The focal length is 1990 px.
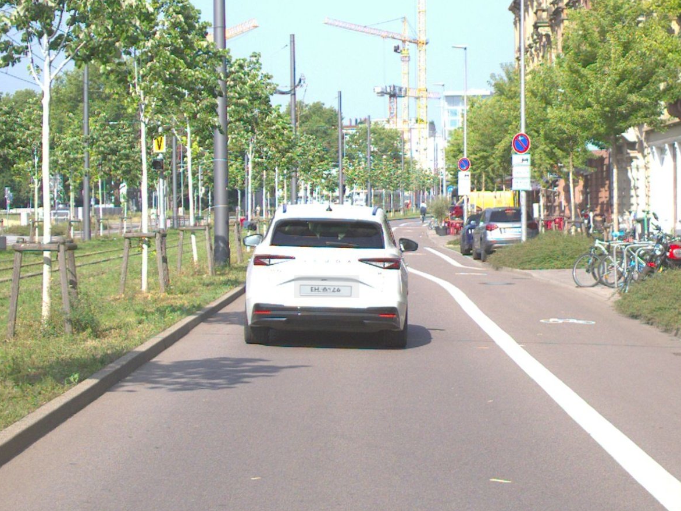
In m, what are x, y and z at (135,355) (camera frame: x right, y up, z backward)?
(-1.91, -0.92, -18.62)

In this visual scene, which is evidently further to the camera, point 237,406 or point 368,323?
point 368,323

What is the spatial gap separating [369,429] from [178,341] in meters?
7.42

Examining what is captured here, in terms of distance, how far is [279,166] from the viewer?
7088cm

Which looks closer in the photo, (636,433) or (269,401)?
(636,433)

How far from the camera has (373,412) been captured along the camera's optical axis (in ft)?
49.1

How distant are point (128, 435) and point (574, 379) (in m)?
6.45

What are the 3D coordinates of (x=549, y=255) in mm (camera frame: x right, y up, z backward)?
(5331, 10, -50795)

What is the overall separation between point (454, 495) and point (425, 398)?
536 cm

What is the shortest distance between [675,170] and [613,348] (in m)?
54.0

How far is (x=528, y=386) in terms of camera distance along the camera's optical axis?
17.5 meters

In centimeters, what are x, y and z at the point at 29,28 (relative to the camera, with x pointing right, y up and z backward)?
(-343, 249, -2211)

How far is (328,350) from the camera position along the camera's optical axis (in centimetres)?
2119

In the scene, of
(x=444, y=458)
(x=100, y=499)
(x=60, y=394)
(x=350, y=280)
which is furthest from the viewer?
(x=350, y=280)

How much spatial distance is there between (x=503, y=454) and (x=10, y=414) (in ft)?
11.0

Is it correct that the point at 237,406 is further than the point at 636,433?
Yes

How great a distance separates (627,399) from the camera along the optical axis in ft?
54.0

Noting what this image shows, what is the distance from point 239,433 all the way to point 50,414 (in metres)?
1.26

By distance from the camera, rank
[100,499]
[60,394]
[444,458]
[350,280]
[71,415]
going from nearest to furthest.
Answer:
1. [100,499]
2. [444,458]
3. [71,415]
4. [60,394]
5. [350,280]

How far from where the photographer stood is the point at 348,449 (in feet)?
41.6

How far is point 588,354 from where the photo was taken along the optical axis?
21569 mm

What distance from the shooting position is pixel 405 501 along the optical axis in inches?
413

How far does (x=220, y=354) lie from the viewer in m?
20.1
